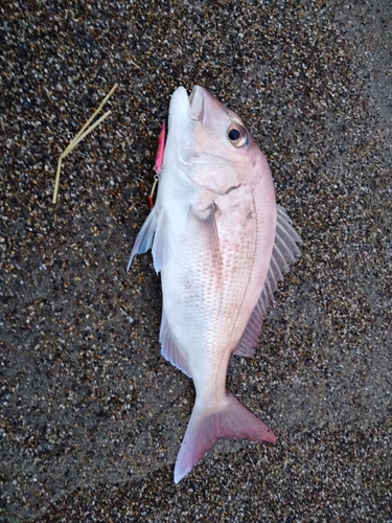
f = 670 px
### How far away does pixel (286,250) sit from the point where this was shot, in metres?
0.654 metres

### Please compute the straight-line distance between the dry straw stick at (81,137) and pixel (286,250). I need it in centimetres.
22.5 centimetres

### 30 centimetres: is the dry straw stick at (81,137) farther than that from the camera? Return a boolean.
True

